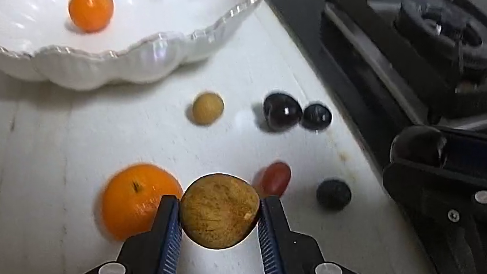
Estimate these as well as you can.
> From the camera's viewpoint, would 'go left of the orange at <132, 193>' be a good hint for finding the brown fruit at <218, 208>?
No.
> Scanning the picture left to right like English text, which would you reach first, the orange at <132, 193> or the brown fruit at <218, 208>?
The orange.
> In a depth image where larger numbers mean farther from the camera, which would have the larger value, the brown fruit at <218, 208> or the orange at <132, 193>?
The orange.
